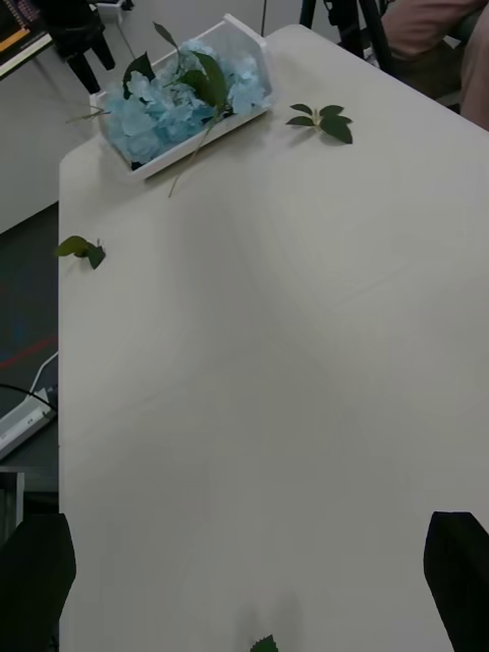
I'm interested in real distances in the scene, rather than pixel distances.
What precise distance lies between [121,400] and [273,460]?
23.2cm

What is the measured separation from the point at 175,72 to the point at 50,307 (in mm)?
1618

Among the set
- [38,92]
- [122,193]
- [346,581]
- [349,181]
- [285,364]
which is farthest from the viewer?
[38,92]

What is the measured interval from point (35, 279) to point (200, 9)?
1.753 meters

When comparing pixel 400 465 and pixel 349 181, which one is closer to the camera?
pixel 400 465

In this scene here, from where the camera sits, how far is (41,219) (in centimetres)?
273.3

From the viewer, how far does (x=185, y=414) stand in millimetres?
491

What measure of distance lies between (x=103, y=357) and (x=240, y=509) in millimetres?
316

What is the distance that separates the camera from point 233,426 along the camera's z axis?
458mm

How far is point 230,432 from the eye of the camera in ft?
1.495

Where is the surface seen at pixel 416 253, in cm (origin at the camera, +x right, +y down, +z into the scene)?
(22.0, -9.3, 49.7)

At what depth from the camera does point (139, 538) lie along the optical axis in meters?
0.426

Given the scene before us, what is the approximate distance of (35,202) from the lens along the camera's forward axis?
8.651ft

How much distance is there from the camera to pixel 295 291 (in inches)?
21.02

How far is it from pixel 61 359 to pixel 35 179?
2.364 metres

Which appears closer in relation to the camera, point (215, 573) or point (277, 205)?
point (215, 573)

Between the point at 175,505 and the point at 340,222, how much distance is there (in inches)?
16.88

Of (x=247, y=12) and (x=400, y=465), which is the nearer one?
(x=400, y=465)

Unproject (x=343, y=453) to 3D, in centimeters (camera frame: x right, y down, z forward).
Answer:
(10.4, 12.6, 39.7)

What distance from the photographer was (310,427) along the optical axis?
0.425 metres

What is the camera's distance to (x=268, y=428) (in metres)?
0.441

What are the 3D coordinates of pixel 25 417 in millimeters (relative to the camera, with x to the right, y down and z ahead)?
(-899, 379, 1676)

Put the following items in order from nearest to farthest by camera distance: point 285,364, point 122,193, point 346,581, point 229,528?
point 346,581 < point 229,528 < point 285,364 < point 122,193
